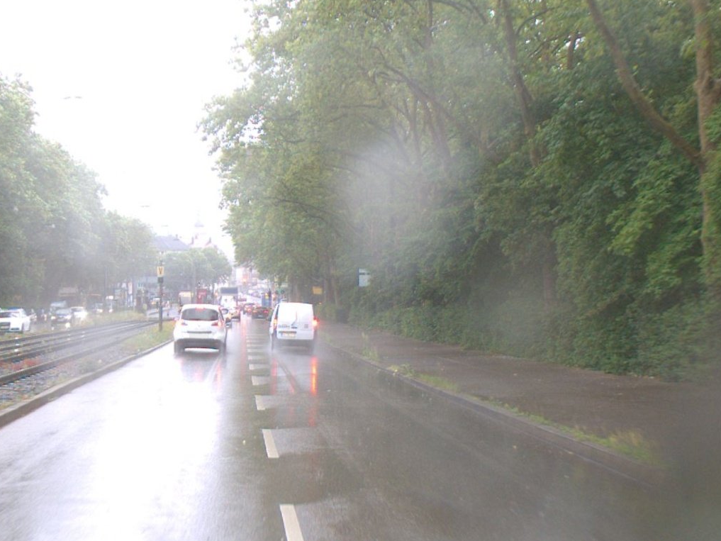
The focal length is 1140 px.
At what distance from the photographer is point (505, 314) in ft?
118

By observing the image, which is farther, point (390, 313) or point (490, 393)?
point (390, 313)

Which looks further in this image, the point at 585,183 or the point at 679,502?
the point at 585,183

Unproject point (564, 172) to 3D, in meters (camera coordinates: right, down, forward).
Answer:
(4.53, -2.07, 25.81)

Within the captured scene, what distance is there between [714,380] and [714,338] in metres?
0.70

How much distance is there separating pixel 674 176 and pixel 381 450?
1184 cm

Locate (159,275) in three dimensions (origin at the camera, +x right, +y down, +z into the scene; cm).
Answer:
(-949, 21, 5359)

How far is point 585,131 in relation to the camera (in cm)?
2478

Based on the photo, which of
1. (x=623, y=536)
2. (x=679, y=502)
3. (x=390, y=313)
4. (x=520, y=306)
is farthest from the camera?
(x=390, y=313)

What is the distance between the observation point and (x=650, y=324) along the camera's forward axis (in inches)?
930

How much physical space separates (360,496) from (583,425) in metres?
5.74

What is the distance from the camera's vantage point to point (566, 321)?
29734 mm

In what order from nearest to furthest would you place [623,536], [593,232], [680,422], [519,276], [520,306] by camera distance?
[623,536]
[680,422]
[593,232]
[520,306]
[519,276]

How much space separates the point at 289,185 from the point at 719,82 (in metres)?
47.6

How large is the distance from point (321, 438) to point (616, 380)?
10.8 metres

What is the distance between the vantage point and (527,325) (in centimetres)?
3374

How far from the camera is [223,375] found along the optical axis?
3847cm

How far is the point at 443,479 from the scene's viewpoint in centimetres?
1059

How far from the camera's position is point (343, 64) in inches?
1398

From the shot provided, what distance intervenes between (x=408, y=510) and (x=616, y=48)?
13.3m

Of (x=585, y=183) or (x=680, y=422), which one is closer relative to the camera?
(x=680, y=422)

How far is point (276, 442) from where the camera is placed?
43.8ft

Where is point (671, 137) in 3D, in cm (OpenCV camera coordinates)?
(559, -227, 2104)
